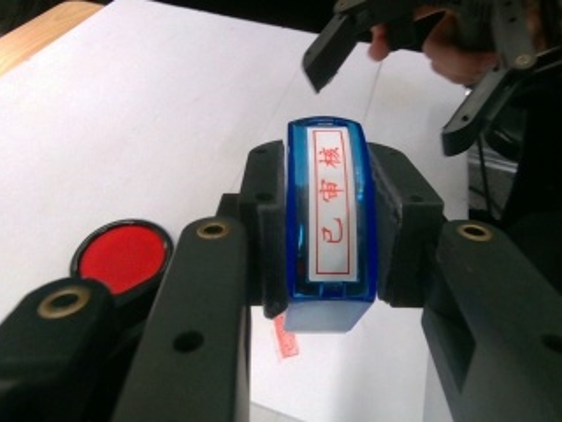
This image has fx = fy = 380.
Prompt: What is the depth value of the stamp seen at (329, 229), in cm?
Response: 9.7 centimetres.

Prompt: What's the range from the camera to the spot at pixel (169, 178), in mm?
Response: 334 millimetres.

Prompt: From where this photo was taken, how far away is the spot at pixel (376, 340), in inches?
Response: 9.7 inches.

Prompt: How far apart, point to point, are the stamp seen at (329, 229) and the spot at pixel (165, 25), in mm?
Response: 514 millimetres.

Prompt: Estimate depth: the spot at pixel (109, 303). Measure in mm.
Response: 65 millimetres.

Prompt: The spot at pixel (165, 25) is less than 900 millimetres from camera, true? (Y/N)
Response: Y.

